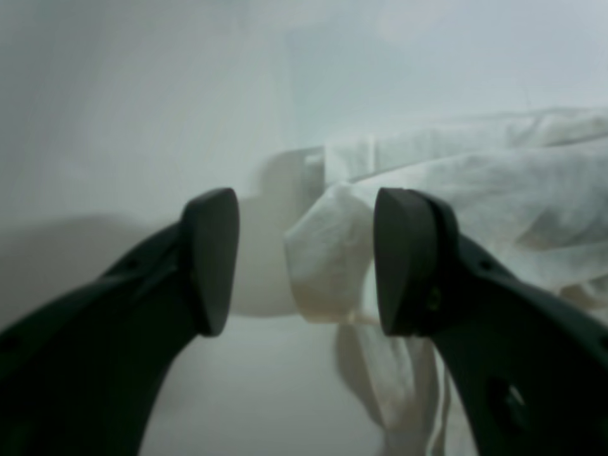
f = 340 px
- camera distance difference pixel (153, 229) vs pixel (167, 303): 4 inches
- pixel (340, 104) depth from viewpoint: 6 inches
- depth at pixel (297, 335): 7 inches
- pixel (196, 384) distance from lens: 7 inches
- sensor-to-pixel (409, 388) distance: 6 inches
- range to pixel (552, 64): 6 inches
